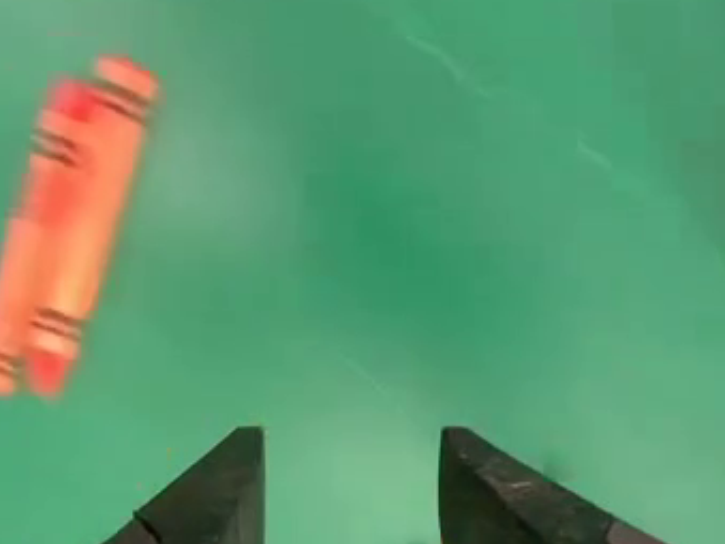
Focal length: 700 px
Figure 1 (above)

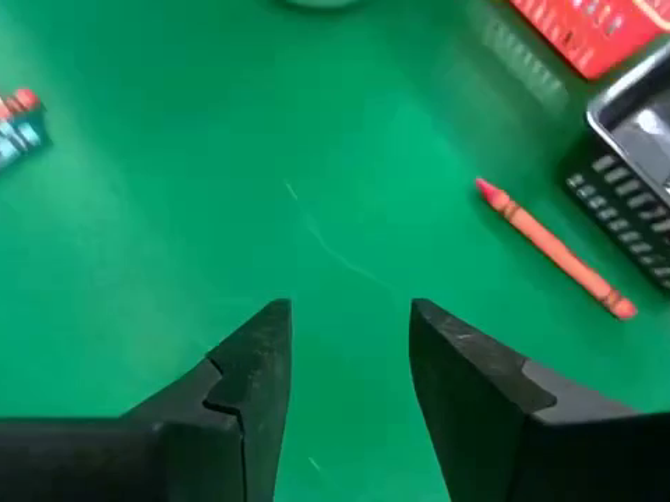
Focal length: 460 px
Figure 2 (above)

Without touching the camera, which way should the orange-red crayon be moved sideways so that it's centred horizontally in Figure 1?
Right

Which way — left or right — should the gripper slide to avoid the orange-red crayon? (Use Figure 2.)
Left

